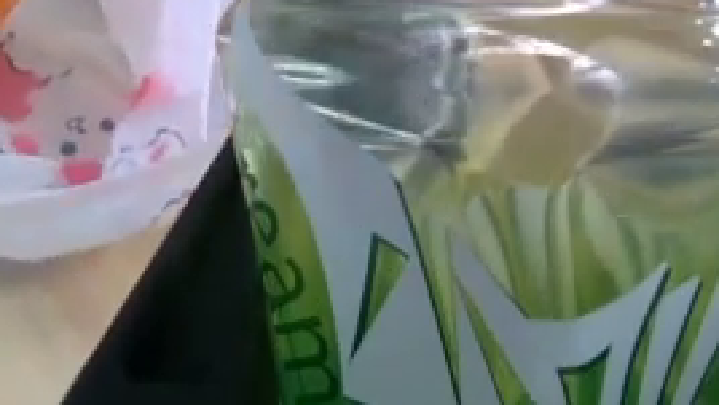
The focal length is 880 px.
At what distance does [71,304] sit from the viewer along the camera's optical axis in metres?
0.37

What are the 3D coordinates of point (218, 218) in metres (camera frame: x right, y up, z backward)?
(-0.015, -0.002, -0.099)

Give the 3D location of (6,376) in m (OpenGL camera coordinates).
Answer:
(-0.122, -0.061, -0.323)

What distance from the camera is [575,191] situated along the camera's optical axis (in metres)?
0.07

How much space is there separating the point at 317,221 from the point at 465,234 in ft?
0.04

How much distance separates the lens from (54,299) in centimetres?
36.7

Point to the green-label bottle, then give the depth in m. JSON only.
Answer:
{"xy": [511, 207], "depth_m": 0.076}

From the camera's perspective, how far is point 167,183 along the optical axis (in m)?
0.37

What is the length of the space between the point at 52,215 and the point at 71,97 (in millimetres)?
135

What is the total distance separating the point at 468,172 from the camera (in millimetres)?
76

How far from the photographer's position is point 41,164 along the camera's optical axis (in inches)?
12.15

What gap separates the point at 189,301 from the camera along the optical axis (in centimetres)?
8.8

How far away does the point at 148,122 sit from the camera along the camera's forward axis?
1.348 ft
